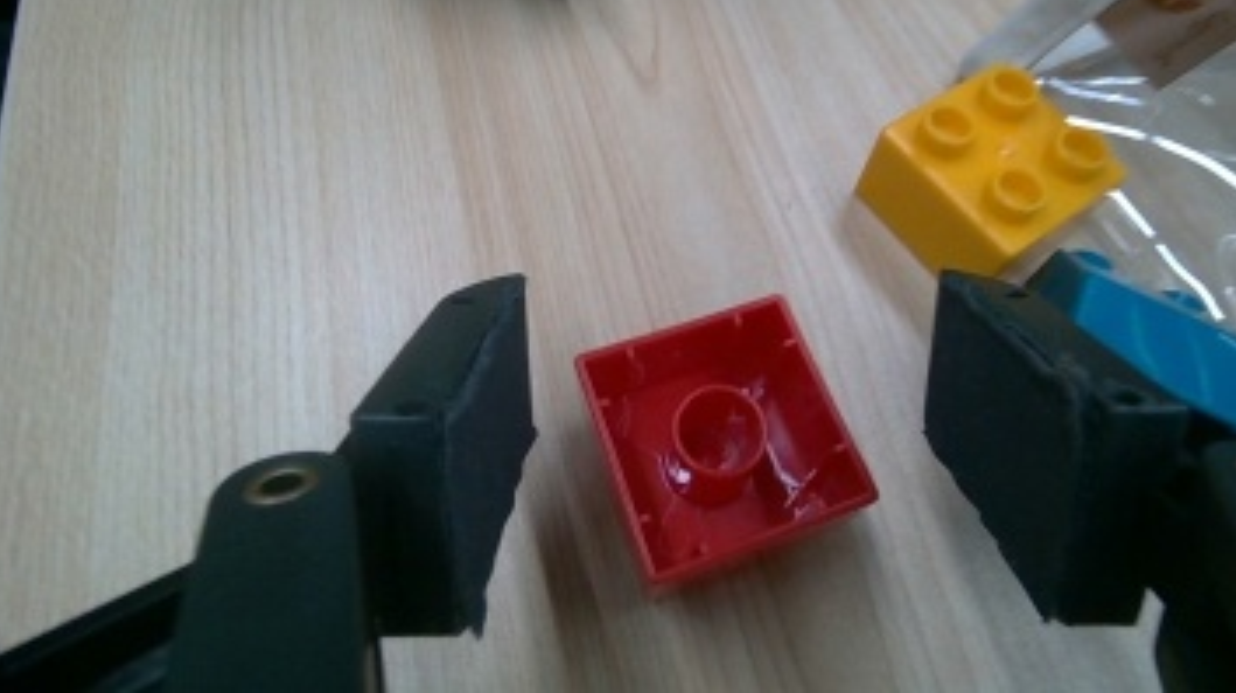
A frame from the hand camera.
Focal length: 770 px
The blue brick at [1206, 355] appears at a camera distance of ten centimetres.
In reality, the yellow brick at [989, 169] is four centimetres wide.
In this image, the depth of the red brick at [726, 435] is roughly eleven centimetres.
